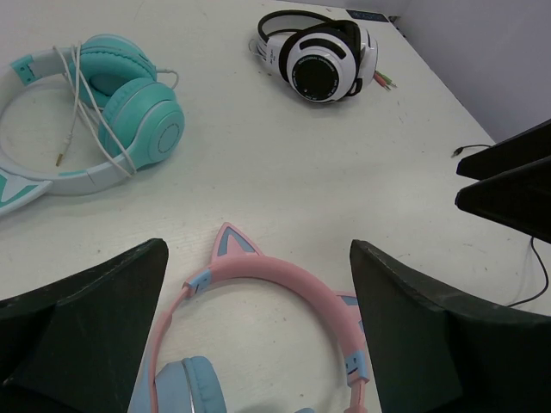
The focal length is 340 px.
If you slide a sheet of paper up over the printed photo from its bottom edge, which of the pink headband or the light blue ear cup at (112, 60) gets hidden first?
The pink headband.
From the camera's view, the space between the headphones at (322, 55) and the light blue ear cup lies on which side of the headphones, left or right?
Left.
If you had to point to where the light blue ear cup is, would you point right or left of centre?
Left.
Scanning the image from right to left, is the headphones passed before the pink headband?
Yes.
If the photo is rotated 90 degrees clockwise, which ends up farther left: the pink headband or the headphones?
The pink headband.
